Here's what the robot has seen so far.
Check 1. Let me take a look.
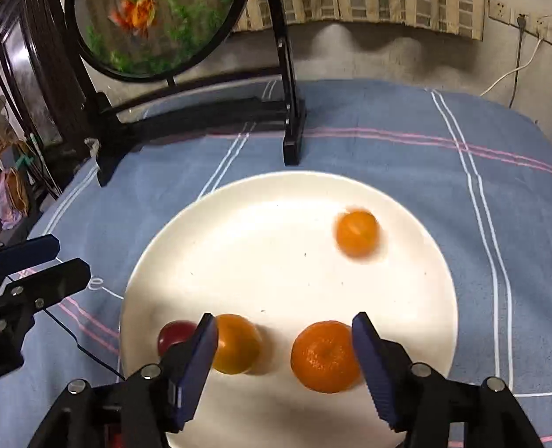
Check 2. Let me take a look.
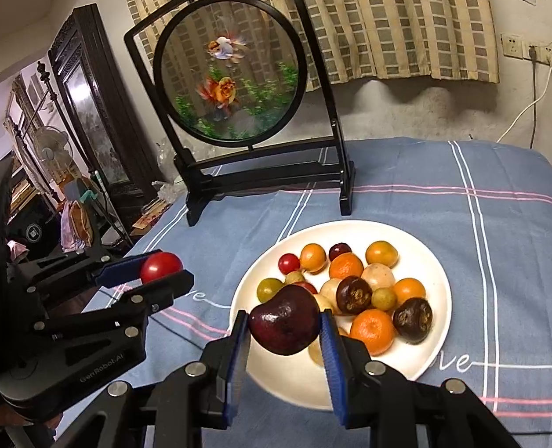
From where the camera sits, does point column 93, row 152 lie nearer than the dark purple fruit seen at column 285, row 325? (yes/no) No.
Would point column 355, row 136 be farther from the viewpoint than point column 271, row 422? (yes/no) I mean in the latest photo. Yes.
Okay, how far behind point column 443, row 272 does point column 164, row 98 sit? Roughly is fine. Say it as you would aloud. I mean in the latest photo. Nine inches.
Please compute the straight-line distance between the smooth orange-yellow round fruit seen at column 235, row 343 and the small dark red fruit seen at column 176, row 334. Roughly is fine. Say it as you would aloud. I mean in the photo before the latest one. Two inches.
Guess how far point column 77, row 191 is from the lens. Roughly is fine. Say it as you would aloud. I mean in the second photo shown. Sixty-three inches.
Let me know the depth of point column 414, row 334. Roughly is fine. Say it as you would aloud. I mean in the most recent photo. Nine inches.
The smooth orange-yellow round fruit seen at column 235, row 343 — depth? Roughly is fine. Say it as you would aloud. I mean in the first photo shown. Six inches.
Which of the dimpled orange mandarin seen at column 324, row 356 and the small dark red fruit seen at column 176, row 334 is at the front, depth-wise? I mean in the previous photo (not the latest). The dimpled orange mandarin.
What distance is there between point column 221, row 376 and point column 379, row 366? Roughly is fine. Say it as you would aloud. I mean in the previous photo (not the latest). Five inches.
